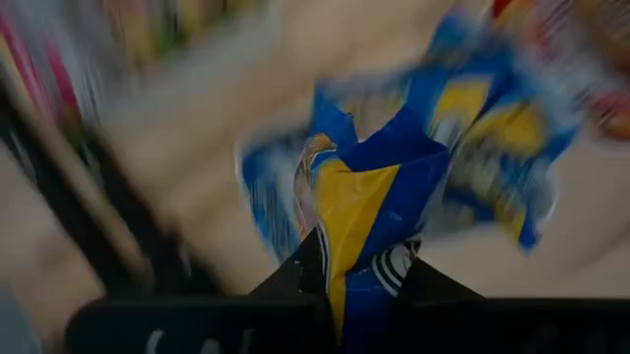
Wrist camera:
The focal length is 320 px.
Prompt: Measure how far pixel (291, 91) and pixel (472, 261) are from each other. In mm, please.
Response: Approximately 233 mm.

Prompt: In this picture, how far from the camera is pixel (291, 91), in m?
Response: I'd say 0.307 m.

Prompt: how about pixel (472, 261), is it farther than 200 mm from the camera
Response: Yes.

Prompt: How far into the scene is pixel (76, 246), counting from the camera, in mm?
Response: 315 mm, roughly.

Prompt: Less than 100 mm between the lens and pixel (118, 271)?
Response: No.

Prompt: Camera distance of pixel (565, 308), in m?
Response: Approximately 0.035 m.

